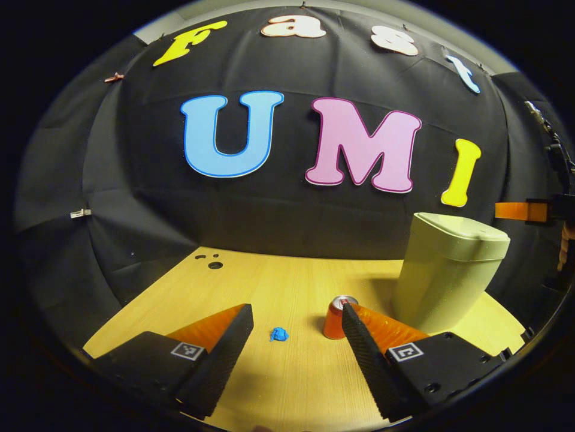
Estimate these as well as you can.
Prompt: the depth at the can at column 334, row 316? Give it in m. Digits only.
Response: 0.305

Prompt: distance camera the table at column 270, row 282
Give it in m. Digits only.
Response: 0.551

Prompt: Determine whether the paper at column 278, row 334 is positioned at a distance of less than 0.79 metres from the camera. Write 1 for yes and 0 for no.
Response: 1

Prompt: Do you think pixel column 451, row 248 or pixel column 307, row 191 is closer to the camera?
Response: pixel column 451, row 248

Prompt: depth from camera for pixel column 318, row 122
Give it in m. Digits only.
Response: 0.508

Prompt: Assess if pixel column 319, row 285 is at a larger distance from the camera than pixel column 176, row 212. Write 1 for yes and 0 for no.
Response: 0

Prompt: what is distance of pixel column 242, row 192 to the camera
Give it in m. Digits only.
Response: 0.603

